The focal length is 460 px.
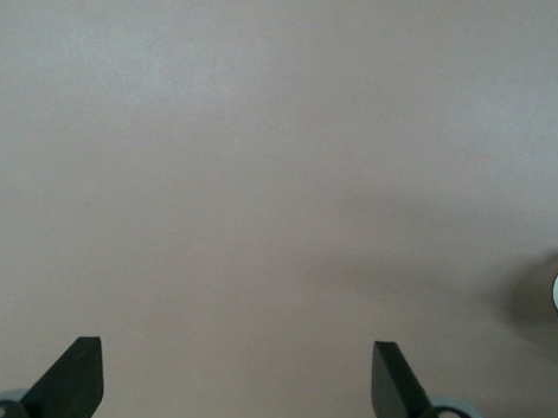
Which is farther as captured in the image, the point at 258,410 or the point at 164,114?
the point at 258,410

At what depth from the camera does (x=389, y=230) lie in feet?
2.07

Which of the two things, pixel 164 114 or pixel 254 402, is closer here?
pixel 164 114

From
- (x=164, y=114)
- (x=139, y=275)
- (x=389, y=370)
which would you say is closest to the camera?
(x=389, y=370)

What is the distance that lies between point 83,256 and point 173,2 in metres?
0.37

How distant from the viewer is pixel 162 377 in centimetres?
67.5

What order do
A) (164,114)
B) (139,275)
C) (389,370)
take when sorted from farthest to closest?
(139,275), (164,114), (389,370)

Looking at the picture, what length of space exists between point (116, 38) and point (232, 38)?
0.15 m

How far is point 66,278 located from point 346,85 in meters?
0.47

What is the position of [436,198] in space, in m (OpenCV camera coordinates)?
(0.212, -0.015, 0.623)

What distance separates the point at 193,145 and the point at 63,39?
223mm

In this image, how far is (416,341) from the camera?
0.66 meters

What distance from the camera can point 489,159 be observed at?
0.61 meters

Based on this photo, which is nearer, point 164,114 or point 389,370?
point 389,370

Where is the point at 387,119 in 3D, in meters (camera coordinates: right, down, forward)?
(0.143, -0.119, 0.606)

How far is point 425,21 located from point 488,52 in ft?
0.30

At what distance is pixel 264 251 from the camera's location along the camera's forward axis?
63.9cm

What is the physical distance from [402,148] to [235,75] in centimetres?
24.2

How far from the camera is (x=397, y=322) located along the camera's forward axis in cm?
65.3

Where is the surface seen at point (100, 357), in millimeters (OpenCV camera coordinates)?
(-63, 52, 160)

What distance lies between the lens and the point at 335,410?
0.68 meters

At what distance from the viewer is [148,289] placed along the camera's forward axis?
0.65 m

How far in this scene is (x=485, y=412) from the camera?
67.3 centimetres
